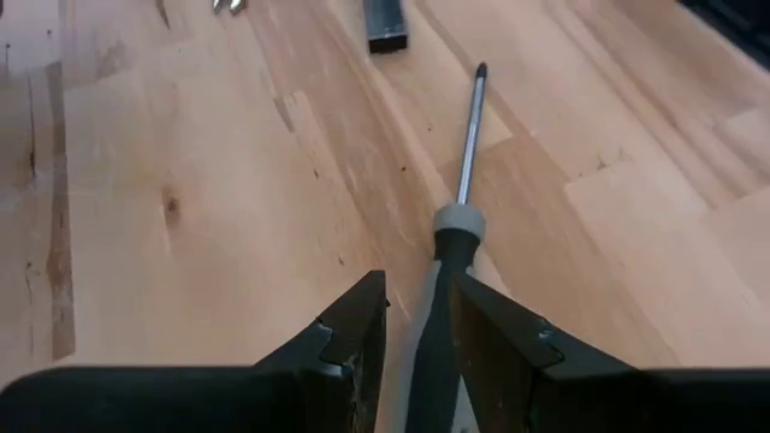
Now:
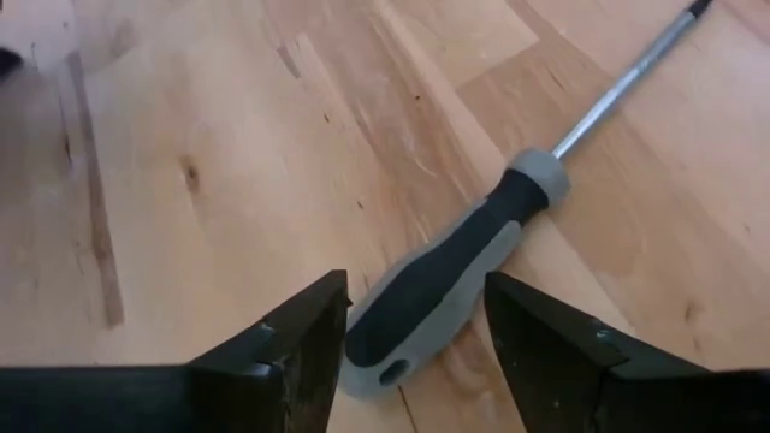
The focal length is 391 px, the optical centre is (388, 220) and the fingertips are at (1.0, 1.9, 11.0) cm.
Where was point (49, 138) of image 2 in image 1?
[15, 146]
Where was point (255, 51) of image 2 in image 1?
[251, 98]
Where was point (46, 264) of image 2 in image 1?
out of view
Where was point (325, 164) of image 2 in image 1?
[310, 217]
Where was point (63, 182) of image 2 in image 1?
[21, 194]
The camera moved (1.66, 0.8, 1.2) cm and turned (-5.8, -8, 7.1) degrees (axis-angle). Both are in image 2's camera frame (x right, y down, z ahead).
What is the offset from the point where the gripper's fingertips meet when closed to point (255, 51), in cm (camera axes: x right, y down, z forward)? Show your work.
Same point in image 1: (251, 98)
Lens distortion: small
Without the rotation = (251, 98) rotated by (5.8, 8, -7.1) degrees = (290, 74)
Parallax in x = 290 - 255 = 35 px
Pixels from centre = 290 - 388 = -98 px
Depth = (focal length * move right - pixels from centre * move ahead) / parallax = (391 * 1.66 - (-98) * 1.2) / 35 = (649.06 - (-117.6)) / 35 = 766.66 / 35 = 21.9 cm
Right of the camera = (x - centre x) * depth / focal length = (255 - 388) * 21.9 / 391 = -7.4 cm
Down from the camera = (y - centre y) * depth / focal length = (51 - 220) * 21.9 / 391 = -9.5 cm
Offset = (right, down, depth) - fingertips = (-7.4, -9.5, 21.9) - (1.0, 1.9, 11.0) = (-8.4, -11.4, 10.9) cm
Would the fingertips close on that exact spot? no
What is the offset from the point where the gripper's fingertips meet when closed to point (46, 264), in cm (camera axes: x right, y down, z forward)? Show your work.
Same point in image 1: out of view, so can't triangulate
Estimated depth ~ 19.6 cm
Right of the camera ~ -17.4 cm
Down from the camera ~ 2.2 cm
Offset = (right, down, depth) - fingertips = (-17.4, 2.2, 19.6) - (1.0, 1.9, 11.0) = (-18.4, 0.3, 8.6) cm
Would the fingertips close on that exact spot? no
